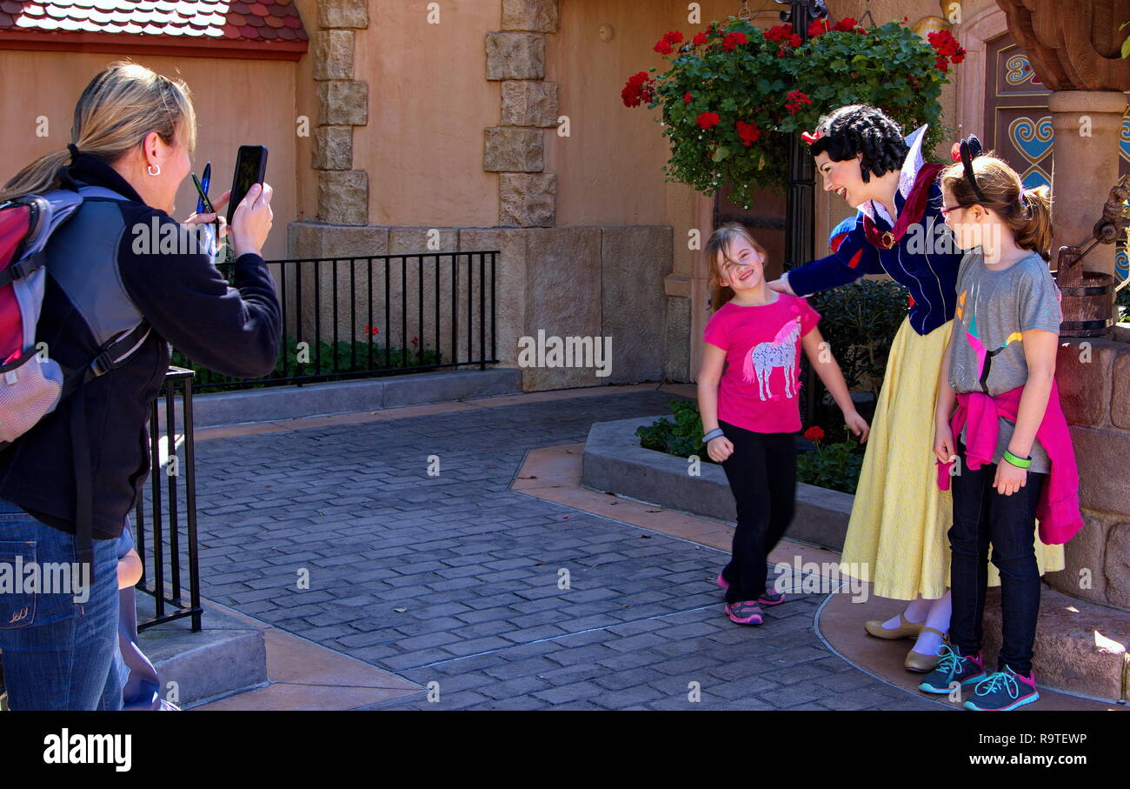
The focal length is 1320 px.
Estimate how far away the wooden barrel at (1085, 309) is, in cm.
466.0
